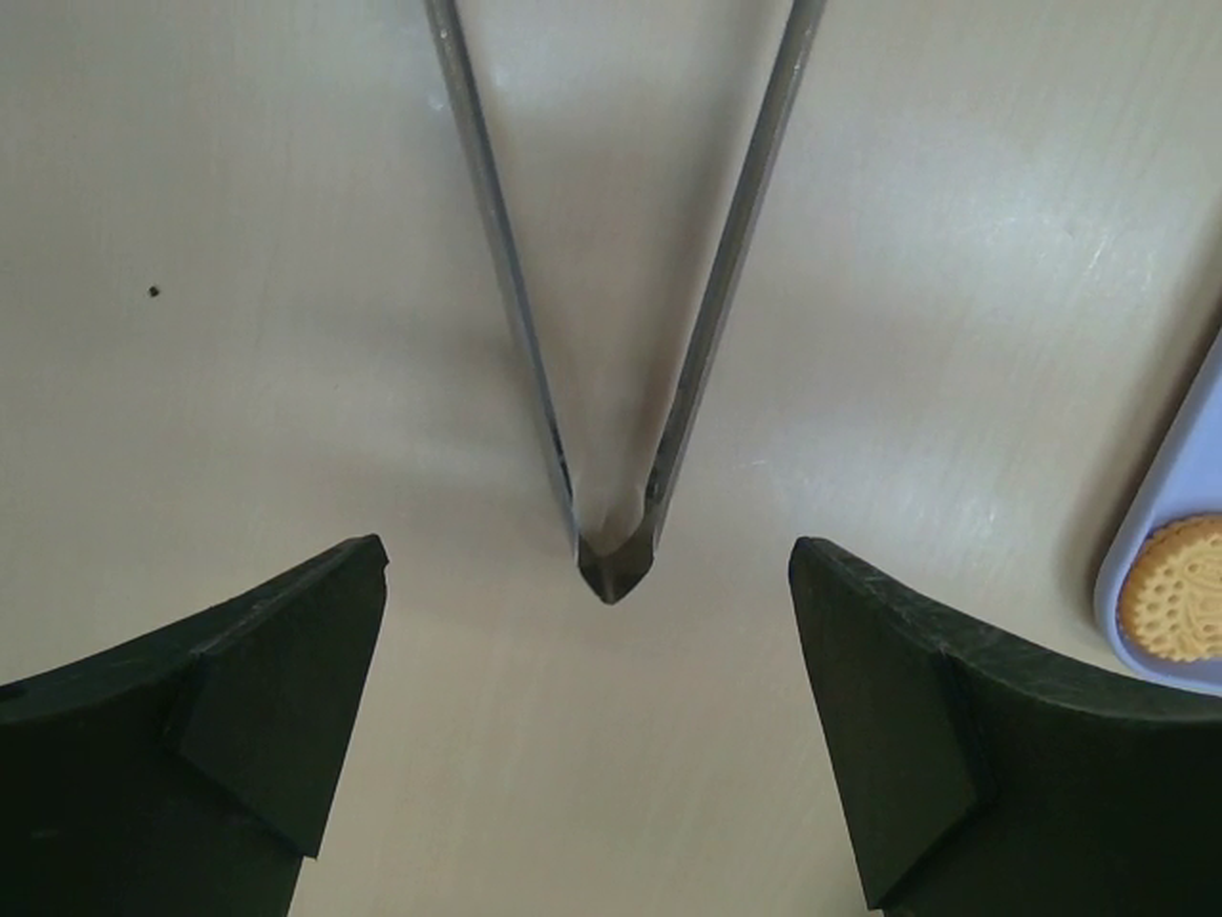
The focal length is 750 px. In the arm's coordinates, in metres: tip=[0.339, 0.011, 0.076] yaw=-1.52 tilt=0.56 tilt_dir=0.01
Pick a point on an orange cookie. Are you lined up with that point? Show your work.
Orange cookie: at (1173, 583)
Where the gripper would land: (589, 451)
Error right in the image ~ 0.169 m
Error up in the image ~ -0.041 m
Image right, in the arm's axes = (cos(yaw), sin(yaw)) = (cos(-1.52), sin(-1.52)) = (0.051, -0.999)
Image up, in the arm's axes = (-sin(yaw), cos(yaw)) = (0.999, 0.051)
Move = error right * image right + error up * image up = 0.169 * (0.051, -0.999) + (-0.041) * (0.999, 0.051) = (-0.032, -0.171) m
New position = tip + move = (0.339, 0.011) + (-0.032, -0.171) = (0.307, -0.160) m
Length of the move = sqrt((-0.032)**2 + (-0.171)**2) = 0.174 m
Lined up (within 0.02 m)? 0.174 >= 0.02, so no
